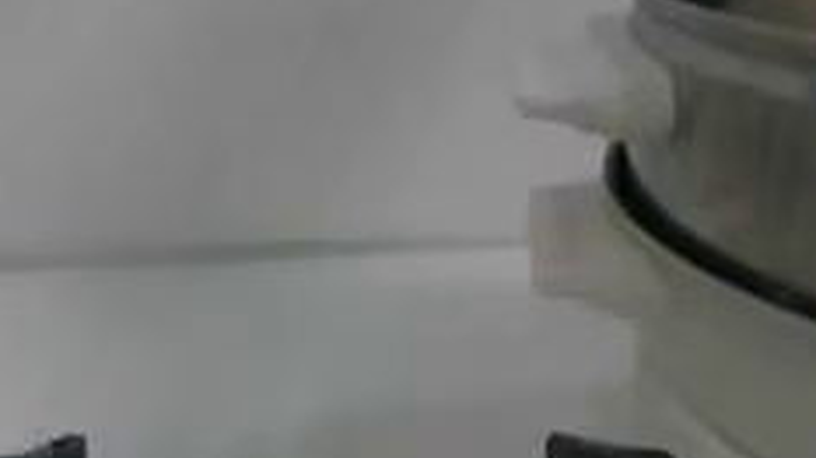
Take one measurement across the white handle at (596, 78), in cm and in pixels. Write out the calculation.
Real size ≈ 4.5 cm
Endpoints: (520, 78), (667, 78)
Apparent size = 667 − 520 = 147 px
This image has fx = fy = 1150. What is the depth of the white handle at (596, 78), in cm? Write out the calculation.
Distance from the camera = focal length × real size / apparent size = 1150 × 4.5 / 147 = 35.2 cm
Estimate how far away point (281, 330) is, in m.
0.62
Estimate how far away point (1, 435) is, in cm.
54.8
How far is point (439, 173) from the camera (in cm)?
69.1
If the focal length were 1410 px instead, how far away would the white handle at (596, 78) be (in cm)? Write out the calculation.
Distance from the camera = focal length × real size / apparent size = 1410 × 4.5 / 147 = 43.2 cm
